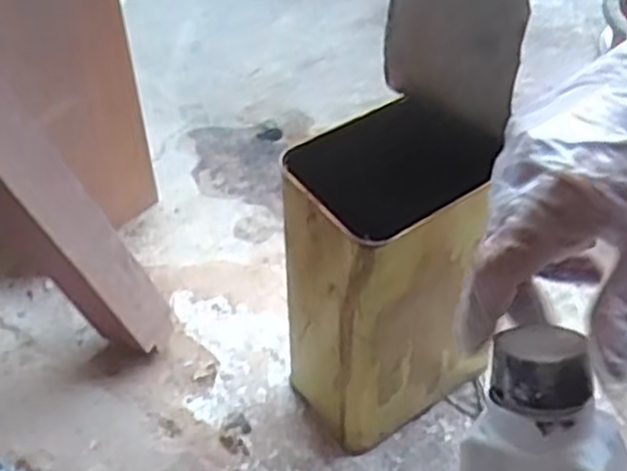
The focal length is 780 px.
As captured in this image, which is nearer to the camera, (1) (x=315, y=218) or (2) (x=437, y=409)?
(1) (x=315, y=218)

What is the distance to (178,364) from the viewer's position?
0.705m

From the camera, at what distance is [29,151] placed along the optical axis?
0.580 meters

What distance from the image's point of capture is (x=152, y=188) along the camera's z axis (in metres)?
0.870

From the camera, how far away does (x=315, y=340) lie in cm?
58.2

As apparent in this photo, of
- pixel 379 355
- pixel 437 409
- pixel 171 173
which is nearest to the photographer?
pixel 379 355

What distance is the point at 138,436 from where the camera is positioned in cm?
65.5

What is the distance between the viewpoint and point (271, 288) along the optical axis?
77.1 centimetres

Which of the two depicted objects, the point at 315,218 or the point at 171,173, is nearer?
the point at 315,218

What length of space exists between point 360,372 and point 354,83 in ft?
1.613

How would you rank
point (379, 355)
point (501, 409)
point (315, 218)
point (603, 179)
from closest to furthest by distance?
1. point (603, 179)
2. point (501, 409)
3. point (315, 218)
4. point (379, 355)

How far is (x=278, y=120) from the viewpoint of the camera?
0.932 m

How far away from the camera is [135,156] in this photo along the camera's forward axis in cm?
81.0

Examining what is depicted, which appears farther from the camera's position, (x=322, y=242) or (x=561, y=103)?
(x=322, y=242)

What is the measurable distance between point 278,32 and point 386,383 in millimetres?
574

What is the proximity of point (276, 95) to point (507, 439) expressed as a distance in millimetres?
699

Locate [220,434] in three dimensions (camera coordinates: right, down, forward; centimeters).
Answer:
(-7.8, 16.6, 65.8)

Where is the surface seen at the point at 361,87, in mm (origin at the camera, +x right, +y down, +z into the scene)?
(60, -183, 960)

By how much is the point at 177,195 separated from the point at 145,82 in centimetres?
19.1

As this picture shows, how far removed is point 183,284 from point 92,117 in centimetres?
18.0

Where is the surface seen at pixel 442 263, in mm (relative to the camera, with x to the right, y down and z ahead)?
(87, 19, 525)

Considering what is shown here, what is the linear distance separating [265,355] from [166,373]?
0.089 meters

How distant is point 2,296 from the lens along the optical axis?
2.501 feet
